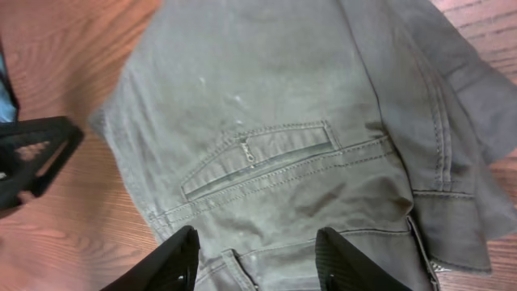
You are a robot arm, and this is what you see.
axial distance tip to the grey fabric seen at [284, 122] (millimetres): 119
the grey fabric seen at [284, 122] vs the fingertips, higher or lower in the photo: higher
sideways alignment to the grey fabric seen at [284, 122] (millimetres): right 21
